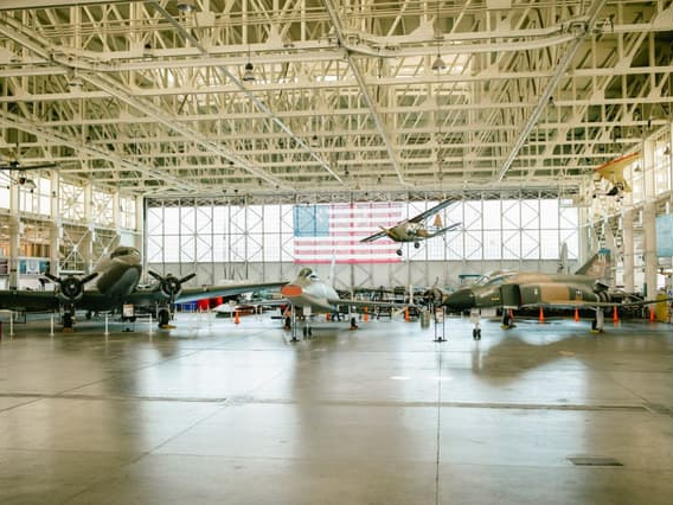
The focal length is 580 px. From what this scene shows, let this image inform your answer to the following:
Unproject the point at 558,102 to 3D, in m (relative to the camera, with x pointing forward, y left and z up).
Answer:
(23.08, -8.85, 5.98)

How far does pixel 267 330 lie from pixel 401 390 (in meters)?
15.5

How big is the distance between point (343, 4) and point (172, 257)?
39052mm

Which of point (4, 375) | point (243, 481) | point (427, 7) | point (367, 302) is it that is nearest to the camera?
point (243, 481)

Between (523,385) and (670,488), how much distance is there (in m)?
5.72

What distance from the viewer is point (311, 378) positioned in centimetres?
1219

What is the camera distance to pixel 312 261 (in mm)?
45948

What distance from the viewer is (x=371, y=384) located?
11463mm

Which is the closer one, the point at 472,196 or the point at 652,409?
the point at 652,409

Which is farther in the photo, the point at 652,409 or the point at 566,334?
the point at 566,334

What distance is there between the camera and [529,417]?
855 cm

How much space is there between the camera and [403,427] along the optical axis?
800 cm

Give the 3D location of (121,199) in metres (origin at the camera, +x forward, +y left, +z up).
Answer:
(50.11, 18.79, 4.61)

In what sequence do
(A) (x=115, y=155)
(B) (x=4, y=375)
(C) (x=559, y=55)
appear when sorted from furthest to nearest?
(A) (x=115, y=155) → (C) (x=559, y=55) → (B) (x=4, y=375)

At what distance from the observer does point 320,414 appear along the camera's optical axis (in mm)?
8841

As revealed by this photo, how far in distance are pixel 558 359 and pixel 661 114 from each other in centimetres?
1928

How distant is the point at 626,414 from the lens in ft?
28.9

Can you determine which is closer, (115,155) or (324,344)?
(324,344)

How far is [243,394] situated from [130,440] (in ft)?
10.6

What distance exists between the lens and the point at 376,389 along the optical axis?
11.0 meters

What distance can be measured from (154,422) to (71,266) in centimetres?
4070

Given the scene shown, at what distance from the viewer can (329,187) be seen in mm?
46122

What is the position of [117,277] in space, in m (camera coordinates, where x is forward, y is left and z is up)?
(24.45, 9.32, -1.09)
